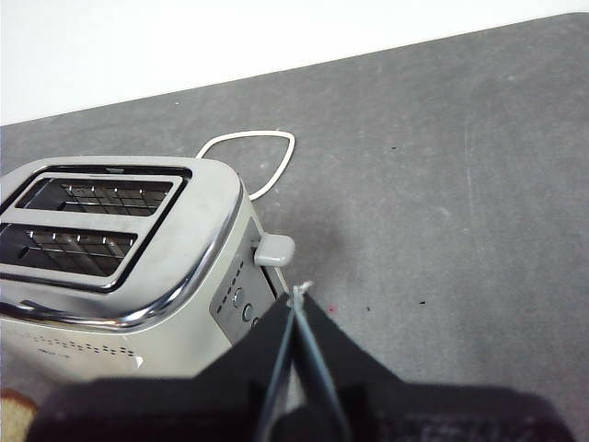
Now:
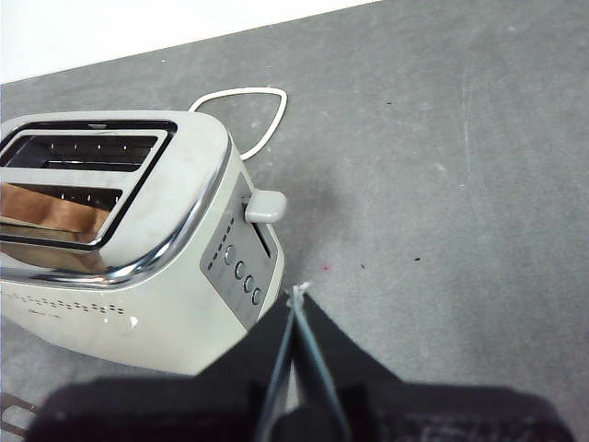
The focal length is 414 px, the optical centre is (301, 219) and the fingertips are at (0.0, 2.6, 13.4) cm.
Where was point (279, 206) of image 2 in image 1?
[287, 251]
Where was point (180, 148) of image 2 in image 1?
[195, 194]
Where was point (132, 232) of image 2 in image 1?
[147, 276]
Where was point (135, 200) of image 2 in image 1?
[150, 244]
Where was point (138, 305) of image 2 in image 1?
[148, 348]
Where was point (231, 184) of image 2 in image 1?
[242, 229]
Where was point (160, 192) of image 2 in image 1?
[174, 237]
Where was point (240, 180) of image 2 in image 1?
[250, 225]
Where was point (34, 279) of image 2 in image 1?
[48, 320]
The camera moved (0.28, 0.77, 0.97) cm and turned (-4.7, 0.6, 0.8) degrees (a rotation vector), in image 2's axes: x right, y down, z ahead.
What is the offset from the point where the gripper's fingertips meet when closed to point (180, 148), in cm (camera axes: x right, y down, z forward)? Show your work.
Match in image 1: (195, 194)
Lens distortion: small
Corrected for the turn = (195, 194) rotated by (4.7, -0.6, -0.8) degrees = (189, 161)
Shift in y = 161 - 148 = 13 px
Pixels from centre = 161 - 219 = -58 px
Depth = (focal length × move down - pixels from centre × move ahead) / shift = (414 × 0.77 - (-58) × 0.97) / 13 = (318.78 - (-56.26)) / 13 = 375.04 / 13 = 28.8 cm
Right of the camera = (x - centre x) × depth / focal length = (180 - 301) × 28.8 / 414 = -8.4 cm
Down from the camera = (y - centre y) × depth / focal length = (148 - 219) × 28.8 / 414 = -4.9 cm
Offset = (right, down, depth) - fingertips = (-8.4, -4.9, 28.8) - (0.0, 2.6, 13.4) = (-8.4, -7.5, 15.4) cm
If I closed now, would that point be between the fingertips? no
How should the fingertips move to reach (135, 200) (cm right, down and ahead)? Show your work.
Match in image 1: (150, 244)
Lens distortion: small
Corrected for the turn = (150, 244) rotated by (4.7, -0.6, -0.8) degrees = (145, 212)
Shift in y = 212 - 200 = 12 px
Pixels from centre = 212 - 219 = -7 px
Depth = (focal length × move down - pixels from centre × move ahead) / shift = (414 × 0.77 - (-7) × 0.97) / 12 = (318.78 - (-6.79)) / 12 = 325.57 / 12 = 27.1 cm
Right of the camera = (x - centre x) × depth / focal length = (135 - 301) × 27.1 / 414 = -10.9 cm
Down from the camera = (y - centre y) × depth / focal length = (200 - 219) × 27.1 / 414 = -1.2 cm
Offset = (right, down, depth) - fingertips = (-10.9, -1.2, 27.1) - (0.0, 2.6, 13.4) = (-10.9, -3.8, 13.7) cm
If I closed now, would that point be between the fingertips? no
